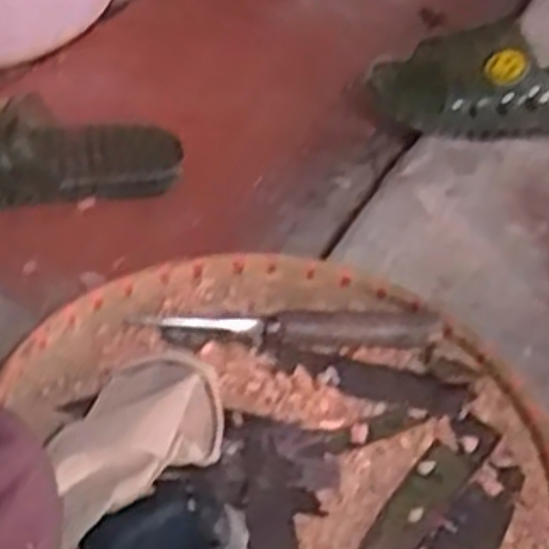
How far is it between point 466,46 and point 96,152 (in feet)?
0.974

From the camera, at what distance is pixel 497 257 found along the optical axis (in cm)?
69.0

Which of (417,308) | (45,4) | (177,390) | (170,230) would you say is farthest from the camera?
(45,4)

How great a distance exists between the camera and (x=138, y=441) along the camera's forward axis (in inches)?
19.42

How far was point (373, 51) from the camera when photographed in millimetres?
970

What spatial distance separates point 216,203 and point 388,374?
0.230m

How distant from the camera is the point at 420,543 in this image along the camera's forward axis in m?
0.512

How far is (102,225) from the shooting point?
728 mm

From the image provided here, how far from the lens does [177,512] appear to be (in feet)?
1.563

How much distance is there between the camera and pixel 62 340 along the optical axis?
1.868 feet

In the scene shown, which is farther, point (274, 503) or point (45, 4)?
point (45, 4)

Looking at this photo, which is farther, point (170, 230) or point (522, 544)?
point (170, 230)

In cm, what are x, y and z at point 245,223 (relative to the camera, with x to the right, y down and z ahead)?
(-2.2, -3.7, 74.6)

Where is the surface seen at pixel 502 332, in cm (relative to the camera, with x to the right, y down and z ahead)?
(13.6, 3.4, 63.8)

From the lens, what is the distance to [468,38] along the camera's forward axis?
2.675 feet

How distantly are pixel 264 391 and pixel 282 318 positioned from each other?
47 mm

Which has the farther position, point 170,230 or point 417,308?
point 170,230

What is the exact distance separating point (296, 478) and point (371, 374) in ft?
0.279

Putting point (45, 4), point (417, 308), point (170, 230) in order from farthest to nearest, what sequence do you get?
point (45, 4), point (170, 230), point (417, 308)

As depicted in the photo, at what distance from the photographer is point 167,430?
1.639 feet

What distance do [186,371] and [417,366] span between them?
0.466 ft

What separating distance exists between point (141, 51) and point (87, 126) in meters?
0.165

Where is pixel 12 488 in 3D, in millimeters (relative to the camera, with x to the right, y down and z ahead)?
(-100, 82, 386)
